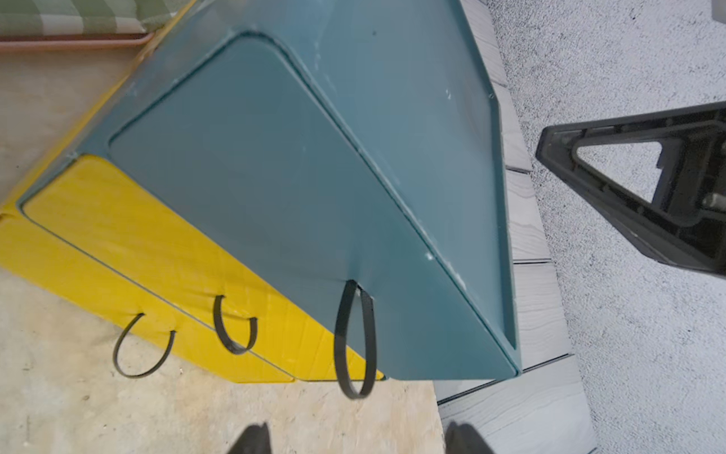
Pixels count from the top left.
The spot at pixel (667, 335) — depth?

Roughly 51.6 centimetres.

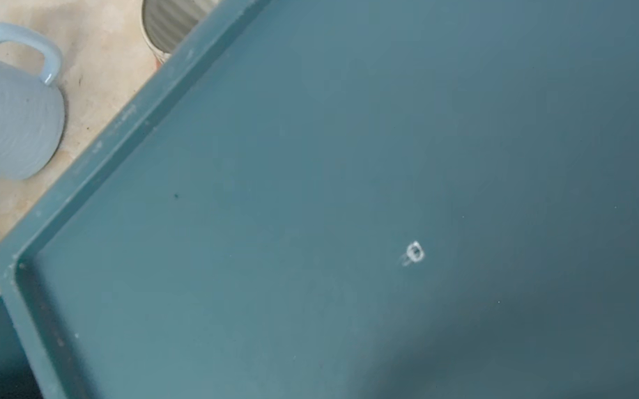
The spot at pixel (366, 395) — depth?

Roughly 10.6 centimetres.

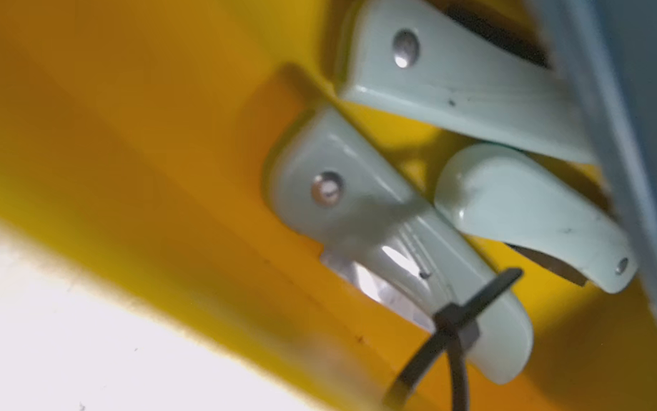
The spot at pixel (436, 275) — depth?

Roughly 13.5 centimetres.

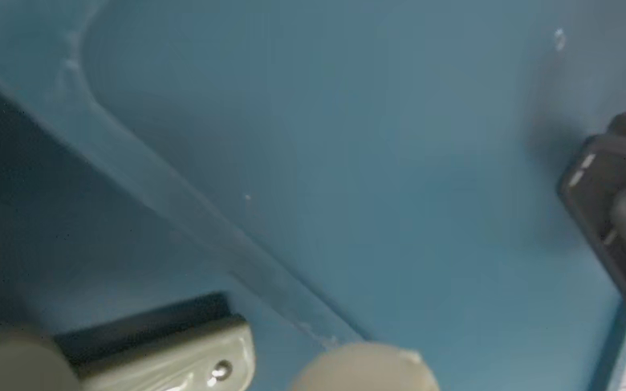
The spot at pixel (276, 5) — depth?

Roughly 8.8 centimetres.

